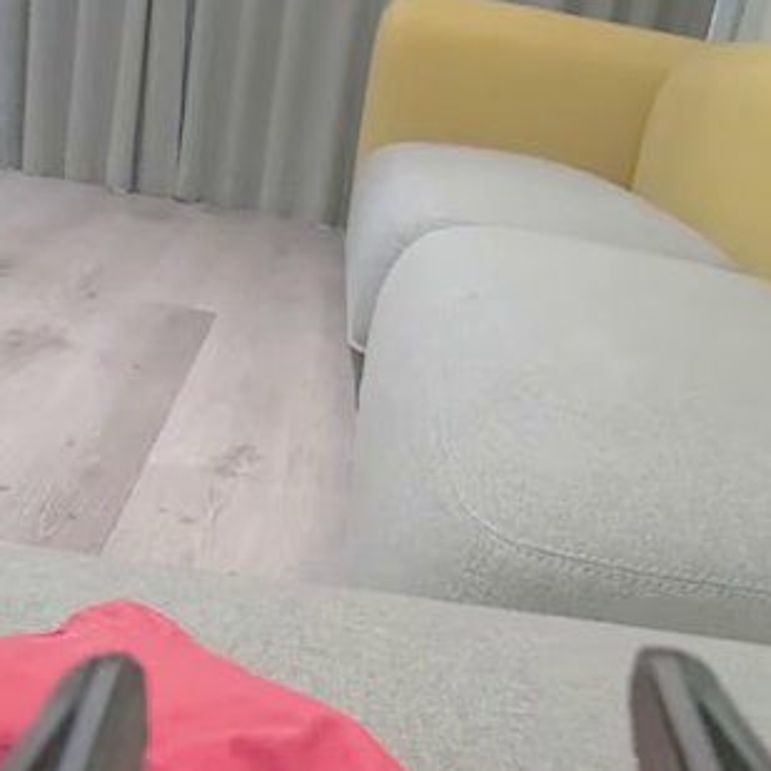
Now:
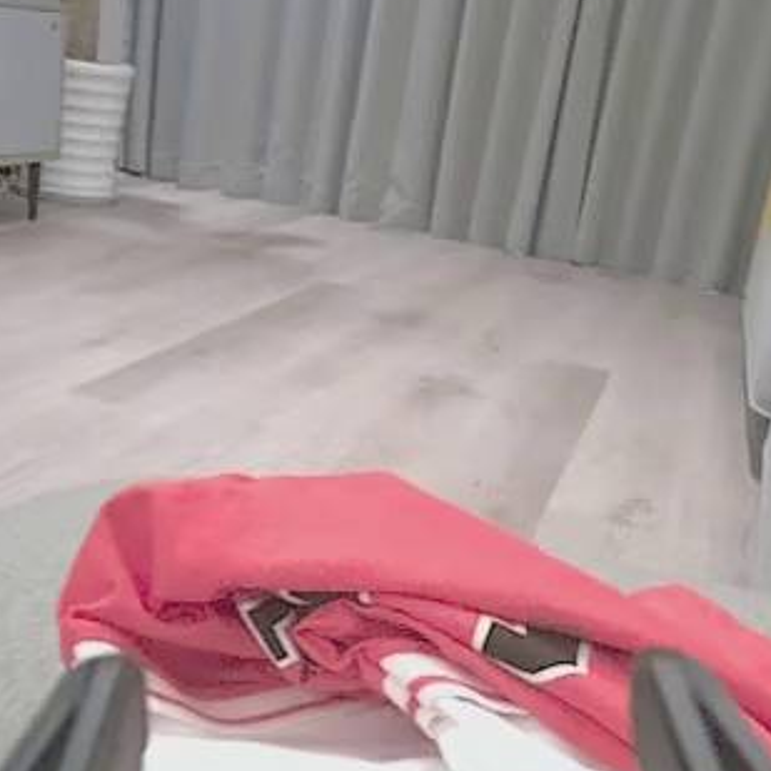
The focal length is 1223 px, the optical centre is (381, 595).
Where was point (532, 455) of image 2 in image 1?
[131, 408]
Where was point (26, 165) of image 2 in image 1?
out of view
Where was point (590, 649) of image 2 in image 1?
out of view
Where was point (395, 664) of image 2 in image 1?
out of view
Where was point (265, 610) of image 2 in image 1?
out of view
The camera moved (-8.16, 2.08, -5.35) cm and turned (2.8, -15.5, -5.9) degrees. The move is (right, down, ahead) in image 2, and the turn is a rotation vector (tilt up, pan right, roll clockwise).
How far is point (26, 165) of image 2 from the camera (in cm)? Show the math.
Same point in image 1: out of view, so can't triangulate
Depth ≈ 285.0 cm
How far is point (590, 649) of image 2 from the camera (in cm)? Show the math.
Same point in image 1: out of view, so can't triangulate
Depth ≈ 30.6 cm
